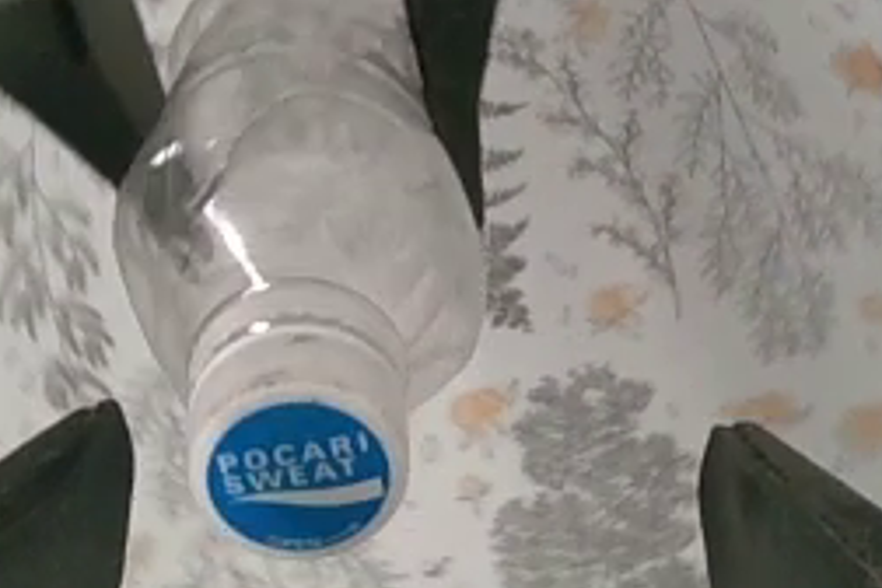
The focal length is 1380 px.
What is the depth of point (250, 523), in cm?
18.4
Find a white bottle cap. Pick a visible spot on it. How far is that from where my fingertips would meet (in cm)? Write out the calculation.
Where the fingertips would meet: at (414, 448), depth ≈ 14.9 cm
White bottle cap: at (295, 407), depth ≈ 17.7 cm
Forward = object depth - fingertip depth = 17.7 - 14.9 = 2.8 cm
Right of the fingertips ≈ -1.6 cm
Down from the fingertips ≈ -0.2 cm
Straight-line distance = √(forward² + right² + down²) = √(2.8² + (-1.6)² + (-0.2)²) = 3.2 cm
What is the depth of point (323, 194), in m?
0.211
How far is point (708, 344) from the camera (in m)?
0.468
